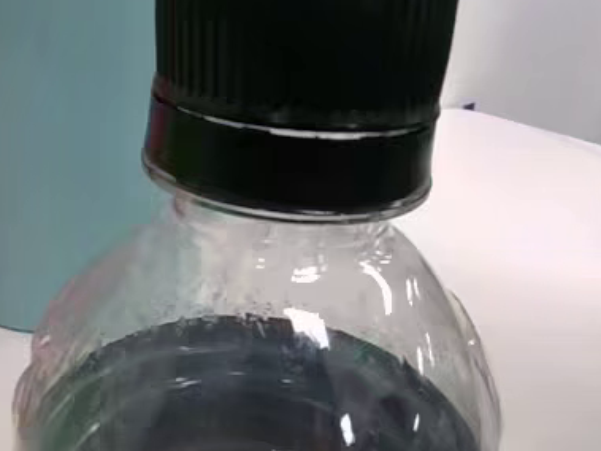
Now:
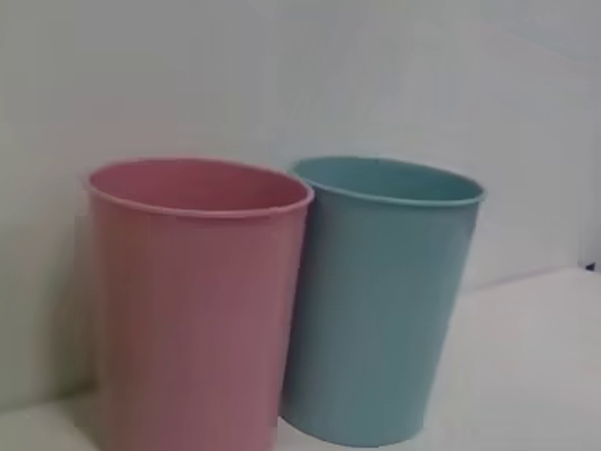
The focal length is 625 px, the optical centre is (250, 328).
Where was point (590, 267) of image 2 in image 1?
[469, 107]
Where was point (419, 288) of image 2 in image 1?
[102, 11]
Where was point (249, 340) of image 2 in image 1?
out of view
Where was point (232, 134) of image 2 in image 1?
out of view
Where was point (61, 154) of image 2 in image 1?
out of view
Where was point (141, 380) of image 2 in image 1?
out of view
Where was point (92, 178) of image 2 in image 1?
out of view
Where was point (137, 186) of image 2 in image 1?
out of view
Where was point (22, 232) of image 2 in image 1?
out of view
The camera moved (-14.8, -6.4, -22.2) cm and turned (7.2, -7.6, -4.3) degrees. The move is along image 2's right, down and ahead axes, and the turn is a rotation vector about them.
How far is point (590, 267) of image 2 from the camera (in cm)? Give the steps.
Match in image 1: (469, 107)
Lens distortion: small
With the camera's turn undone = (469, 107) rotated by (-7.2, 7.6, 4.3) degrees = (571, 202)
Disparity in y = 202 - 267 = -65 px
Pixels from centre = 202 - 328 = -126 px
Depth = (focal length * move down - pixels from centre * move ahead) / disparity = (625 * (-6.4) - (-126) * (-22.2)) / (-65) = (-4000 - 2797.2) / (-65) = -6797.2 / (-65) = 104.6 cm
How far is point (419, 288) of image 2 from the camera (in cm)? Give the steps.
Match in image 1: (102, 11)
Lens distortion: small
With the camera's turn undone = (102, 11) rotated by (-7.2, 7.6, 4.3) degrees = (212, 103)
Disparity in x = 212 - 419 = -207 px
Pixels from centre = 212 - 250 = -38 px
Depth = (focal length * move right - pixels from centre * move ahead) / disparity = (625 * (-14.8) - (-38) * (-22.2)) / (-207) = (-9250 - 843.6) / (-207) = -10093.6 / (-207) = 48.8 cm
